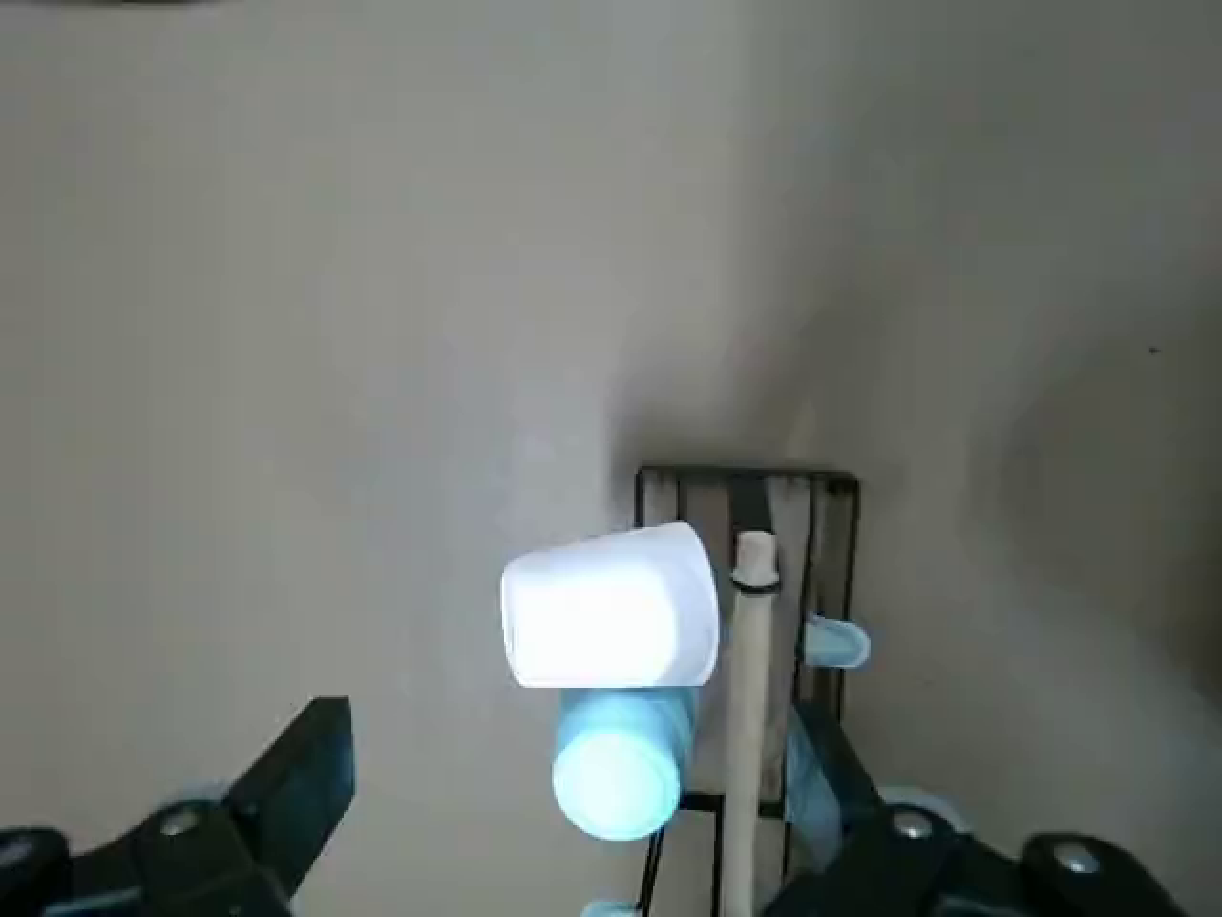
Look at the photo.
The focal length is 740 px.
The small light blue cylindrical cup has a width of 58 mm.
